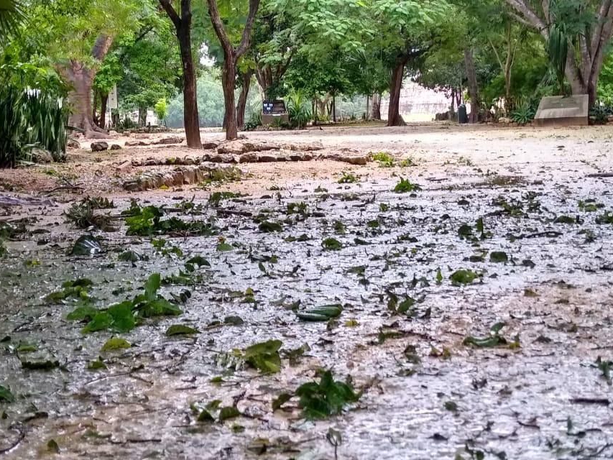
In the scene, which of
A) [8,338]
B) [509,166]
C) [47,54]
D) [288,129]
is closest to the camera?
[8,338]

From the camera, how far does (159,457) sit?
1969 mm

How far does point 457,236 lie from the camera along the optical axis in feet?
16.6

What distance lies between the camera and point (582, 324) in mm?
2947

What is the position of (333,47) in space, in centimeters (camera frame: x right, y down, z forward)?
(84, -573, 2660)

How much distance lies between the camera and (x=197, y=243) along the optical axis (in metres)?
5.19

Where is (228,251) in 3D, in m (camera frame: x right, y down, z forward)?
(-0.44, 0.12, 4.80)

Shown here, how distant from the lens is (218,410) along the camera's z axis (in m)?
2.24

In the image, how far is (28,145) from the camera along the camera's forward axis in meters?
12.4

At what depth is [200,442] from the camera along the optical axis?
6.71 feet

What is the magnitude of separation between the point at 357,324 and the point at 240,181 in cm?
665

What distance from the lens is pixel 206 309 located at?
341 cm

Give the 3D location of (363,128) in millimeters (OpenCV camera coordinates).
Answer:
(2058, -3640, 30274)

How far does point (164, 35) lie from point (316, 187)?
2612 cm

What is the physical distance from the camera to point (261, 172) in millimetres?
10303

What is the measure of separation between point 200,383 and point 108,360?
1.36 feet

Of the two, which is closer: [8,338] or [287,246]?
[8,338]

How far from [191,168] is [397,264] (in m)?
5.81

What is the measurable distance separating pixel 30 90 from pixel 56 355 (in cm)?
1150

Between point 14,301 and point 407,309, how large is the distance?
5.66ft

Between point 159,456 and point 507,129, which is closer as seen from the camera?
point 159,456

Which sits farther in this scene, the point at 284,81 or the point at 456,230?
the point at 284,81

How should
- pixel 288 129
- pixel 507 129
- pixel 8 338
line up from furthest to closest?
pixel 288 129
pixel 507 129
pixel 8 338
